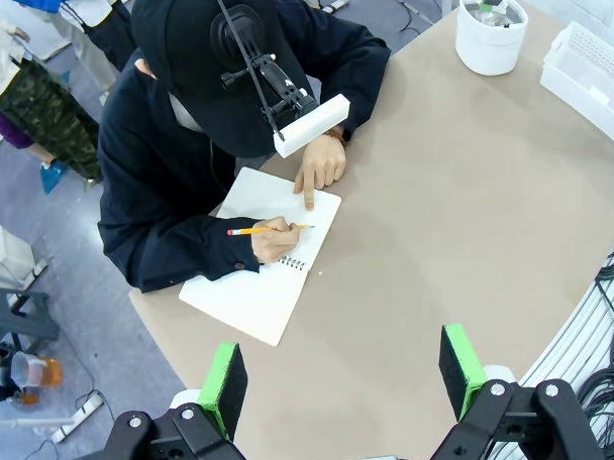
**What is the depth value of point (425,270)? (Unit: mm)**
about 564 millimeters

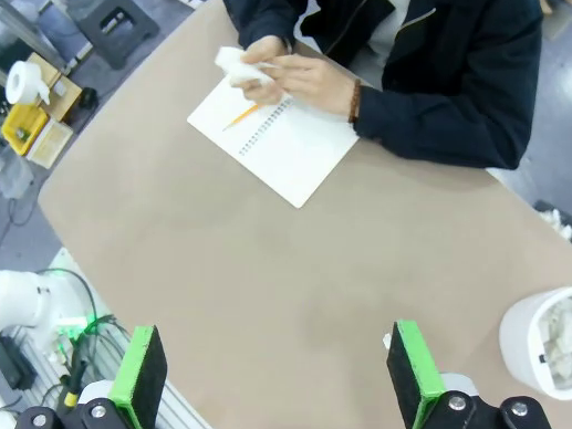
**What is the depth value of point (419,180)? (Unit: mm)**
about 595 millimeters

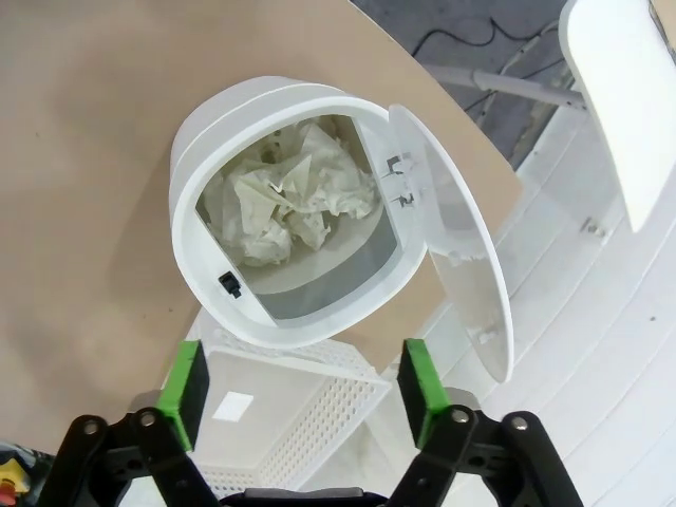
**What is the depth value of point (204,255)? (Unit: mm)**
about 176 millimeters

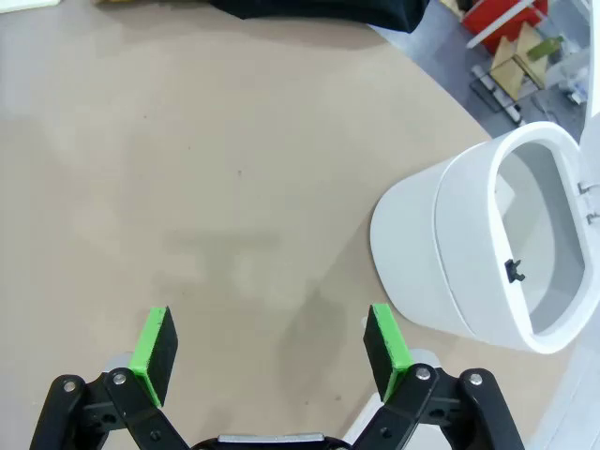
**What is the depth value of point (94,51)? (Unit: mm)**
about 228 millimeters

